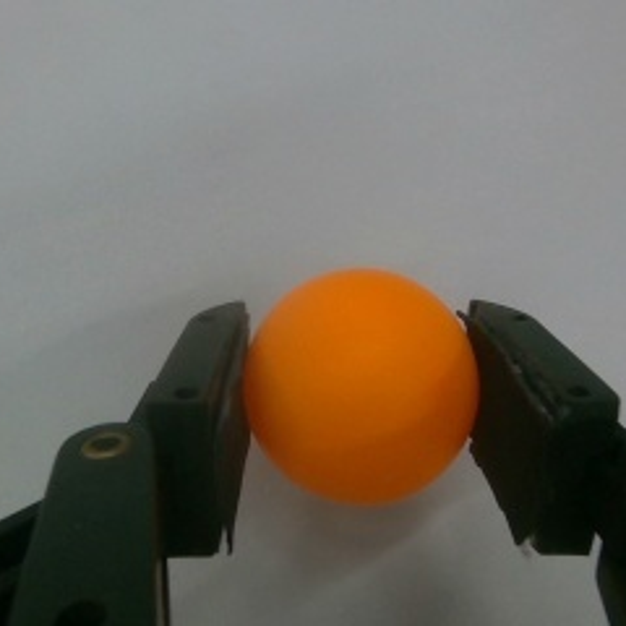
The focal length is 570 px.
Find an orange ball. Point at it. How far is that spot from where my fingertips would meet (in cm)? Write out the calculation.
Where the fingertips would meet: pixel (351, 350), depth: about 11.4 cm
Orange ball: pixel (361, 376), depth: about 7.7 cm
Forward = object depth - fingertip depth = 7.7 - 11.4 = -3.7 cm
Right of the fingertips: about -0.2 cm
Down from the fingertips: about 0.1 cm
Total distance = sqrt(forward^2 + right^2 + down^2) = sqrt((-3.7)^2 + (-0.2)^2 + 0.1^2) = 3.7 cm
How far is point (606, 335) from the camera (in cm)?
14.7
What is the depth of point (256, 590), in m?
0.114
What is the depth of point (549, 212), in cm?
16.4
